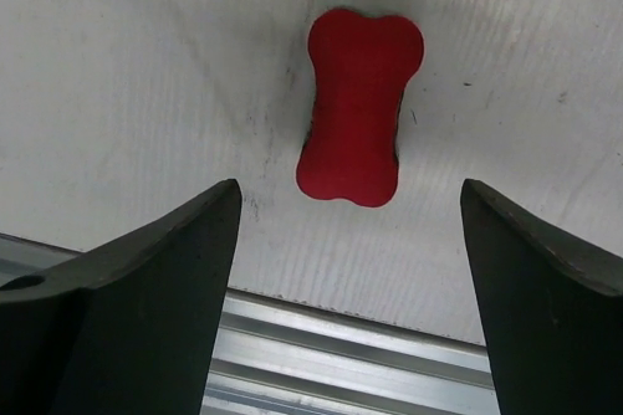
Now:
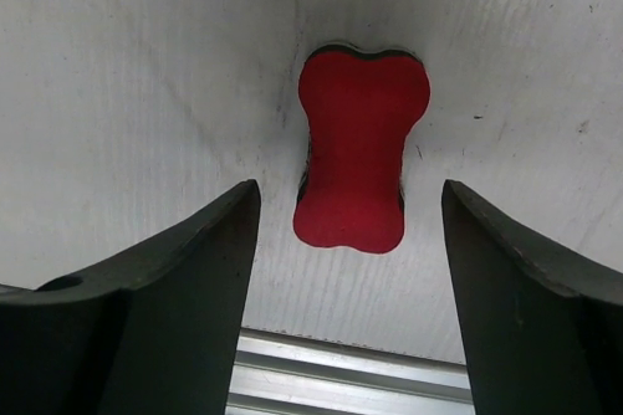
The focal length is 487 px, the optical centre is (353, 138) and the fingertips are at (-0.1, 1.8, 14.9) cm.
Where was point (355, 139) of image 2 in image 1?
[356, 91]
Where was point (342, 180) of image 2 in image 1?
[342, 131]
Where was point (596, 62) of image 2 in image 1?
[573, 36]
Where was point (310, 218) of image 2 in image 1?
[311, 168]
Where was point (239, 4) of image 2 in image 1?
out of view
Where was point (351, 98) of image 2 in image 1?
[354, 52]
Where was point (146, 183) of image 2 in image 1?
[162, 138]
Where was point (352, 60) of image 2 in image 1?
[356, 19]
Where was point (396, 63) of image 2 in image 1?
[394, 23]
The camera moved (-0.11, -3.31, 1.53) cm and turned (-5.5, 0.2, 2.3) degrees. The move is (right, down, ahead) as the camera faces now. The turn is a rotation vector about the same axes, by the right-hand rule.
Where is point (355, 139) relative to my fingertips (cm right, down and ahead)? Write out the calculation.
Same point in image 1: (356, 91)
Lens distortion: small
Without the rotation = (356, 91) rotated by (5.5, -0.2, -2.3) degrees = (351, 43)
Disparity in y = 43 − 139 = -96 px
Pixels from centre = 43 − 138 = -95 px
Depth = (focal length × move down − pixels from centre × move ahead) ÷ disparity = (487 × (-3.31) − (-95) × 1.53) ÷ (-96) = (-1611.97 − (-145.35)) ÷ (-96) = -1466.62 ÷ (-96) = 15.3 cm
Right of the camera = (x − centre x) × depth ÷ focal length = (355 − 353) × 15.3 ÷ 487 = 0.1 cm
Down from the camera = (y − centre y) × depth ÷ focal length = (139 − 138) × 15.3 ÷ 487 = 0.0 cm
From the fingertips = (right, down, depth) − fingertips = (0.1, 0.0, 15.3) − (-0.1, 1.8, 14.9) = (0.2, -1.8, 0.4) cm
Is that point where the fingertips would close? maybe
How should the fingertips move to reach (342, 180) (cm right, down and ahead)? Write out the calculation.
Same point in image 1: (342, 131)
Lens distortion: small
Without the rotation = (342, 131) rotated by (5.5, -0.2, -2.3) degrees = (339, 85)
Disparity in y = 85 − 180 = -95 px
Pixels from centre = 85 − 138 = -53 px
Depth = (focal length × move down − pixels from centre × move ahead) ÷ disparity = (487 × (-3.31) − (-53) × 1.53) ÷ (-95) = (-1611.97 − (-81.09)) ÷ (-95) = -1530.88 ÷ (-95) = 16.1 cm
Right of the camera = (x − centre x) × depth ÷ focal length = (342 − 353) × 16.1 ÷ 487 = -0.4 cm
Down from the camera = (y − centre y) × depth ÷ focal length = (180 − 138) × 16.1 ÷ 487 = 1.4 cm
From the fingertips = (right, down, depth) − fingertips = (-0.4, 1.4, 16.1) − (-0.1, 1.8, 14.9) = (-0.3, -0.4, 1.2) cm
Is that point where the fingertips would close? maybe
